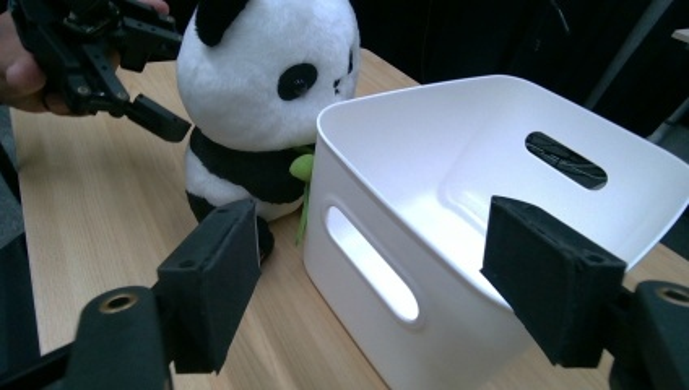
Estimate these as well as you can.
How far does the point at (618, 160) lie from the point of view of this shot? about 29.8cm
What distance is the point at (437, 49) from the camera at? about 155.3cm
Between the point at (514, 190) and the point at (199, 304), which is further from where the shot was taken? the point at (514, 190)
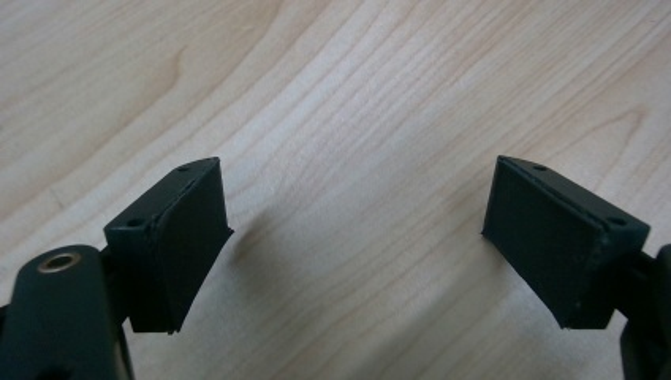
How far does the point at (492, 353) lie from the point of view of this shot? about 9.1cm
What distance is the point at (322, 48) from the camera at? about 13.1cm
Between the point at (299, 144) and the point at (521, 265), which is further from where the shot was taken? the point at (299, 144)
